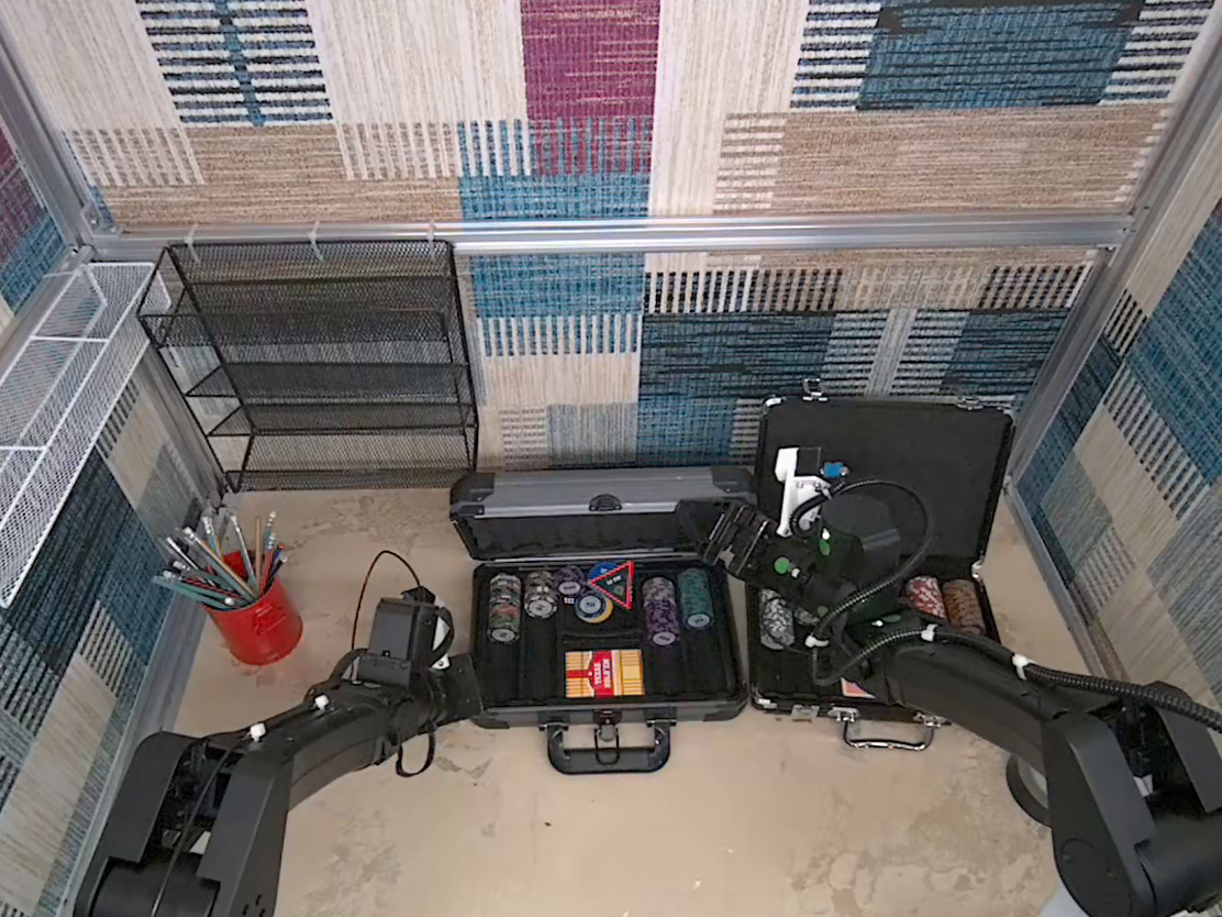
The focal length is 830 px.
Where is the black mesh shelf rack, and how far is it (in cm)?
(307, 365), 112.1 cm
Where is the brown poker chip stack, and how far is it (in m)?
(965, 620), 1.013 m
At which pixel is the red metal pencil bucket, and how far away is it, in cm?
(266, 629), 97.9 cm
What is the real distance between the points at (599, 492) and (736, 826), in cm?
39.0
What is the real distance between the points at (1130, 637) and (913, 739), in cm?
31.1
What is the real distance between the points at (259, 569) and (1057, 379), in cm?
105.4
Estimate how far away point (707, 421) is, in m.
1.208
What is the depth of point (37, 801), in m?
0.864
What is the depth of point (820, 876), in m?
0.866
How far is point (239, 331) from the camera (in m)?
1.072
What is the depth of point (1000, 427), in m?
0.993
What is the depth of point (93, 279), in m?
0.925
